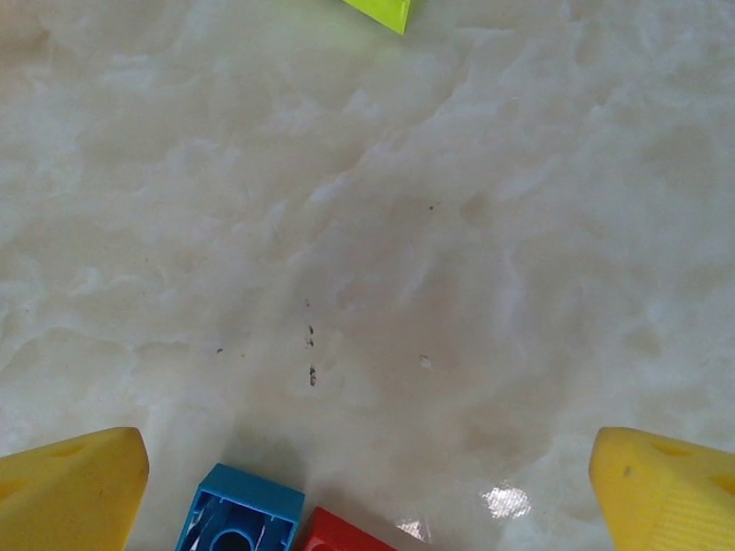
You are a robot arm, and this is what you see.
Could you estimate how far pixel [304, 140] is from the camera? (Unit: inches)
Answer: About 6.4 in
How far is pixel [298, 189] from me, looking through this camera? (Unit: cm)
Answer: About 16.2 cm
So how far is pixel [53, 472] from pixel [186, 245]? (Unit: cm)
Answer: About 9.9 cm
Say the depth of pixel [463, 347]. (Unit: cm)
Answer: About 16.2 cm
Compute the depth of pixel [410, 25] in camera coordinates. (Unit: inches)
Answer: About 6.6 in
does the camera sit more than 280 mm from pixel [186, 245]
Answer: No
